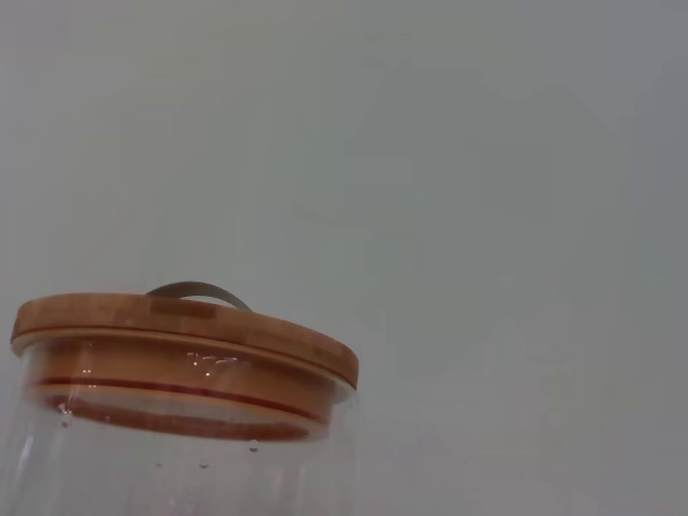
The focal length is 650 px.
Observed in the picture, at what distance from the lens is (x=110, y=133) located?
0.48 meters

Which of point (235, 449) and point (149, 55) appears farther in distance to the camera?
point (149, 55)

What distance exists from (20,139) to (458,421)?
36.2cm

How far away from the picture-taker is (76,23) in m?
0.51

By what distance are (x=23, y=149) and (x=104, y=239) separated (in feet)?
0.30

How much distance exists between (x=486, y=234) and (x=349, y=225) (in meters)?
0.10

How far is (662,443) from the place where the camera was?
37.8 centimetres

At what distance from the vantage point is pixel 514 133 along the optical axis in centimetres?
46.2

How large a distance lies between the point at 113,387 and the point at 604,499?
281 mm

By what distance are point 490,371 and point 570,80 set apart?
0.22 m

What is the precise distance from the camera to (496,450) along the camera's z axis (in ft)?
1.29

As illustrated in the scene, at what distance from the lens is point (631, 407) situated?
388 mm

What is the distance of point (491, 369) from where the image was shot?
41.0 cm

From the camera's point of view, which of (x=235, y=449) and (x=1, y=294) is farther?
(x=1, y=294)

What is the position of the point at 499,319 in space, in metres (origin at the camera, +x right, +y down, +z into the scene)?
(0.095, 0.038, 0.420)

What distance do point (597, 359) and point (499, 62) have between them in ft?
0.74

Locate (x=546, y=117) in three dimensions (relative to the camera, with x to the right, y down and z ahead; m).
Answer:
(0.137, -0.101, 0.462)

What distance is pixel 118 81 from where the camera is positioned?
1.636ft

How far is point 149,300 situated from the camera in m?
0.23

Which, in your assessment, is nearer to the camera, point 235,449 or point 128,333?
point 128,333

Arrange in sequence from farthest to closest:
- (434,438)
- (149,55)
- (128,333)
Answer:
(149,55)
(434,438)
(128,333)

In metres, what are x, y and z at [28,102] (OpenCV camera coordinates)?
(-0.235, -0.115, 0.479)

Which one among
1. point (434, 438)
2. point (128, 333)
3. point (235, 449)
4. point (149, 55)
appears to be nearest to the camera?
point (128, 333)
